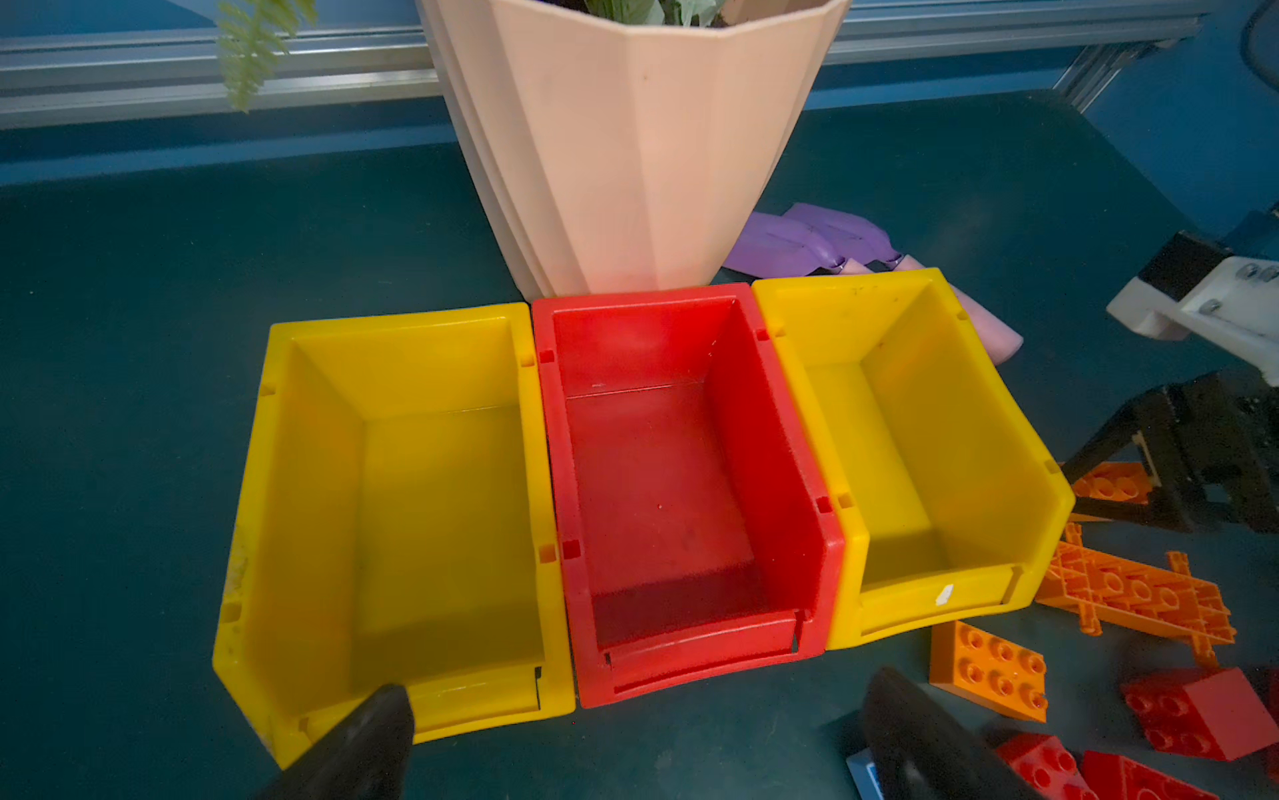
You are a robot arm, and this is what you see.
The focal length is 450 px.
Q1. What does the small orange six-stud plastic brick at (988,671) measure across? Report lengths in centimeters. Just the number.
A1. 3.4

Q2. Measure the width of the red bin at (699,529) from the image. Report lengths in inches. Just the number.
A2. 4.6

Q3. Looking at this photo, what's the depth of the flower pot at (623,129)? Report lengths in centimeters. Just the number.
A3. 17.4

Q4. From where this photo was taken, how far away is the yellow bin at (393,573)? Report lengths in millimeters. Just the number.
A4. 241

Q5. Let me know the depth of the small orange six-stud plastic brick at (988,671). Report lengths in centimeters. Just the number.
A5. 23.5

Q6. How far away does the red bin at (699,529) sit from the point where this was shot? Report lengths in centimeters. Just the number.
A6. 26.6

